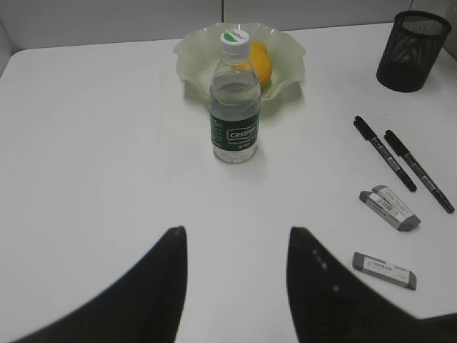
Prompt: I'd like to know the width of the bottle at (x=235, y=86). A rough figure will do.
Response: 6 cm or so.

